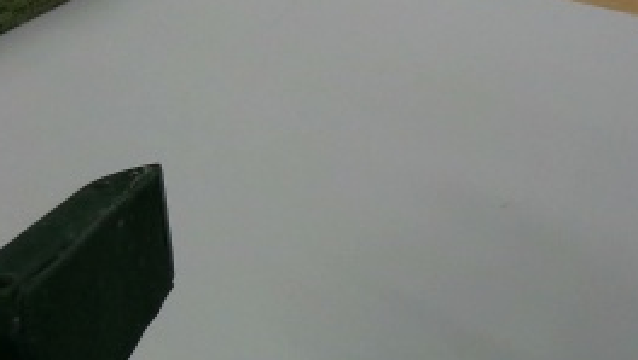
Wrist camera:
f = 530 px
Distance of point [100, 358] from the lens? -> Roughly 7.6 centimeters from the viewpoint.
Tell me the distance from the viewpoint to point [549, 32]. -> 35.5 centimeters or so.
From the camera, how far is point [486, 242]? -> Estimated at 24.3 centimeters.
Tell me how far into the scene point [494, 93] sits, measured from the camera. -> 31.8 centimeters, roughly.
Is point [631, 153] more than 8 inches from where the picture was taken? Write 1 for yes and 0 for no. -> 1
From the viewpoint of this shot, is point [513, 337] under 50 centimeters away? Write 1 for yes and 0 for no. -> 1
